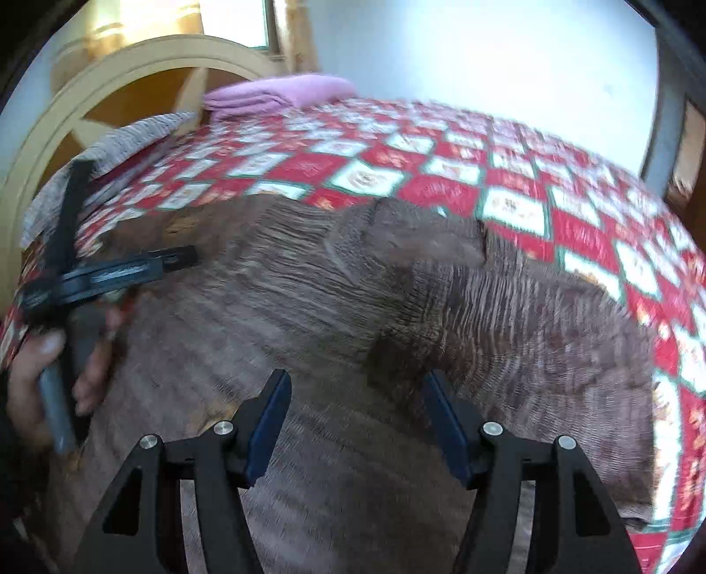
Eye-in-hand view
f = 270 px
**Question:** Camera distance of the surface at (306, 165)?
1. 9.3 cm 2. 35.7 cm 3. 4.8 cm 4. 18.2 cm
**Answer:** 2

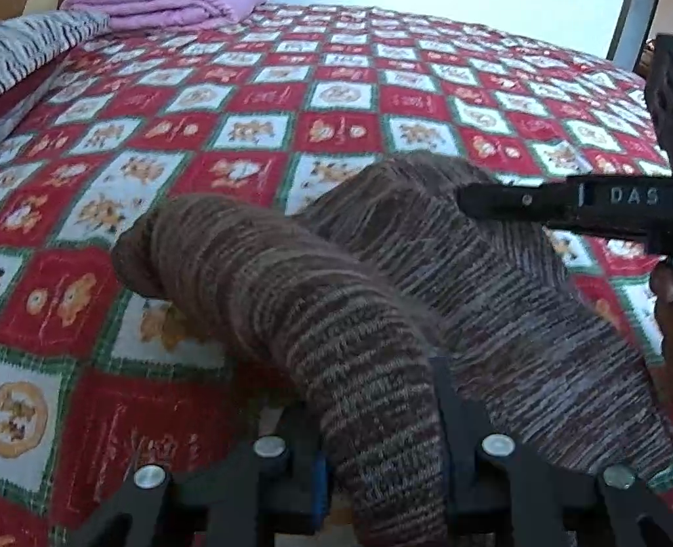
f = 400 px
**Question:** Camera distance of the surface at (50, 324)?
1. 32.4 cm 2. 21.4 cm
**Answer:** 2

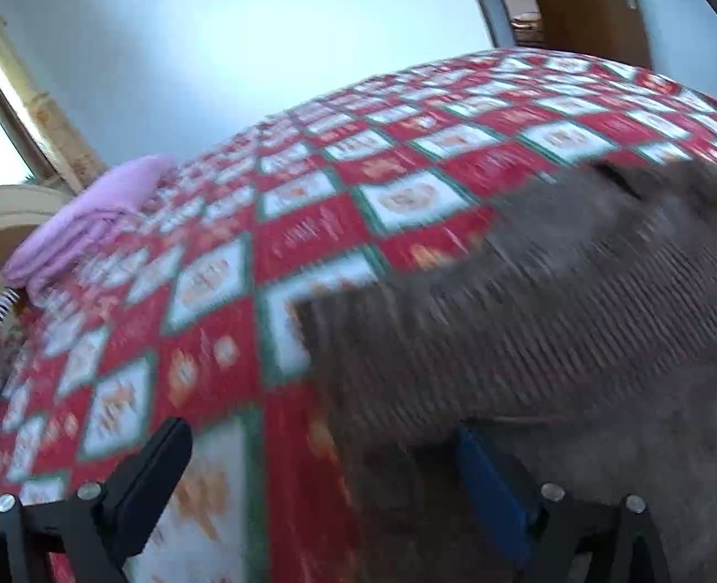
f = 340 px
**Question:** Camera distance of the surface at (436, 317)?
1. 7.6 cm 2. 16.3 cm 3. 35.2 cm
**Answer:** 2

